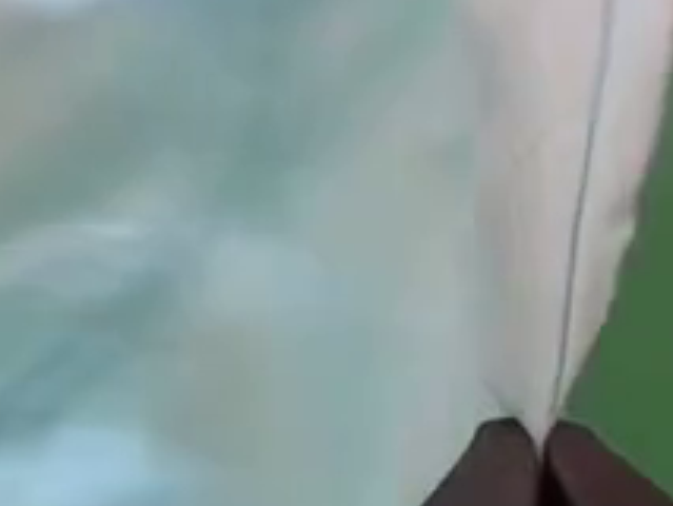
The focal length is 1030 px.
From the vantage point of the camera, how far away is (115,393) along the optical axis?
33.7 cm

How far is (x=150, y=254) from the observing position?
0.355 metres

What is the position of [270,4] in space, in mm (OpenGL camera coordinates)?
(-25, 95, -399)

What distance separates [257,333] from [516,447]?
0.254m

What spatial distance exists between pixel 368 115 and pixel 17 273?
134 millimetres

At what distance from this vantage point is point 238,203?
36.7 centimetres

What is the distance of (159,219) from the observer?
0.361m

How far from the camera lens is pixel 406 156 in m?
0.371

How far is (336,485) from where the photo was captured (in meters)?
0.327

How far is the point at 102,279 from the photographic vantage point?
1.144 ft

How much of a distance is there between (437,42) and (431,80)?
17 millimetres

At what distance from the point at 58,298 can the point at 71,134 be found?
0.199 ft

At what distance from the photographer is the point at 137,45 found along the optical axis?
1.251 ft

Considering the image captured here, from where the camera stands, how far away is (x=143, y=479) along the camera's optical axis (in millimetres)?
326

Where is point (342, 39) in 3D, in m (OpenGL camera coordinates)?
(0.003, 0.080, -0.392)

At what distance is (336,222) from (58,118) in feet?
0.340

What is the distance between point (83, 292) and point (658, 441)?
20.1 centimetres

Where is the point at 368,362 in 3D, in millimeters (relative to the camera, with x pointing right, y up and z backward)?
(11, -37, -342)
